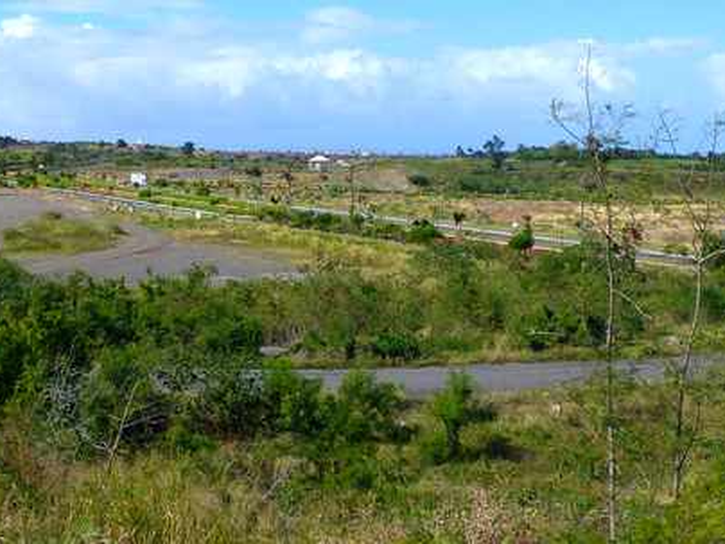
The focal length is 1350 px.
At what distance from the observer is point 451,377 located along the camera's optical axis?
83.6 ft

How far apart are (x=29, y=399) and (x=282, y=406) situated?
6219 mm

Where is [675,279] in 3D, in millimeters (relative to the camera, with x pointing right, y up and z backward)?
(8447, -196, -37796)

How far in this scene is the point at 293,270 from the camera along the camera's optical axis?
48.3 meters

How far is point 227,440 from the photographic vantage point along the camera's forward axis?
70.6 ft

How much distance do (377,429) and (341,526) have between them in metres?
12.1

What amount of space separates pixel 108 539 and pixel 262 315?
27151 mm

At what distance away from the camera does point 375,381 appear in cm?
2730

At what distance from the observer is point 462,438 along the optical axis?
22.5 metres

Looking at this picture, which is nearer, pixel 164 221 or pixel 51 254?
pixel 51 254

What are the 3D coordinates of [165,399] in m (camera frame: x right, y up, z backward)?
(-2.99, -1.94, -20.39)

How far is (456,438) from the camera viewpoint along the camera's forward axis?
72.2ft

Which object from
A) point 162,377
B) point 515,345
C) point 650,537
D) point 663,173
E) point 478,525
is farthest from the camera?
point 515,345

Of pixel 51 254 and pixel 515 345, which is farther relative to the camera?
pixel 51 254

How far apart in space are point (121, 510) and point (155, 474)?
7.40 ft

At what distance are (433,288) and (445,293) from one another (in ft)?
8.52

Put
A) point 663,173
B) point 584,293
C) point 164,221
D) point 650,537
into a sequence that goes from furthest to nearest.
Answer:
point 164,221 → point 584,293 → point 663,173 → point 650,537

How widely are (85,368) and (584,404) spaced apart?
8.13 metres

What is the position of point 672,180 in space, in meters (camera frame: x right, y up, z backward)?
(2.41, 0.72, -10.92)

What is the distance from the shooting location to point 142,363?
19245mm

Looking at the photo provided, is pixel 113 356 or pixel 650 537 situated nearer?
pixel 650 537

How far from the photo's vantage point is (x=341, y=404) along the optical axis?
71.2 feet

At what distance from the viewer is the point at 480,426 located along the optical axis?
23.3 meters
